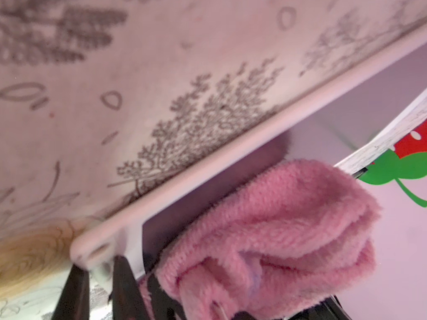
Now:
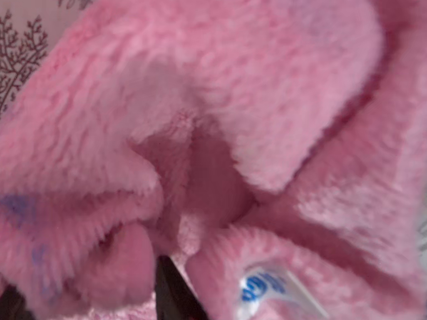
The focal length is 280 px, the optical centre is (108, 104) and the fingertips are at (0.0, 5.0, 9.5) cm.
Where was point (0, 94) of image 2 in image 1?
[205, 129]
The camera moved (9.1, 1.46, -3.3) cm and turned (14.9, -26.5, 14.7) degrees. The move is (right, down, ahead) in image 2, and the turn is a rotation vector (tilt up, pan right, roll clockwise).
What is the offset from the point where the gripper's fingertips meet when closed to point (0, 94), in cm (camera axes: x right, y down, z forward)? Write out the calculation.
Same point in image 1: (205, 129)
Lens distortion: small
With the camera's turn undone = (205, 129) rotated by (-14.9, 26.5, -14.7) degrees = (423, 171)
Disparity in x = 423 − 0 = 423 px
Pixels from centre = 423 − 108 = 315 px
Depth = (focal length × move right − pixels from centre × move ahead) ÷ disparity = (280 × 9.1 − 315 × (-3.3)) ÷ 423 = (2548 − (-1039.5)) ÷ 423 = 3587.5 ÷ 423 = 8.5 cm
Right of the camera = (x − centre x) × depth ÷ focal length = (0 − 108) × 8.5 ÷ 280 = -3.3 cm
Down from the camera = (y − centre y) × depth ÷ focal length = (94 − 104) × 8.5 ÷ 280 = -0.3 cm
Offset = (right, down, depth) − fingertips = (-3.3, -0.3, 8.5) − (0.0, 5.0, 9.5) = (-3.3, -5.3, -1.0) cm
Would closing now pinch that exact spot? no
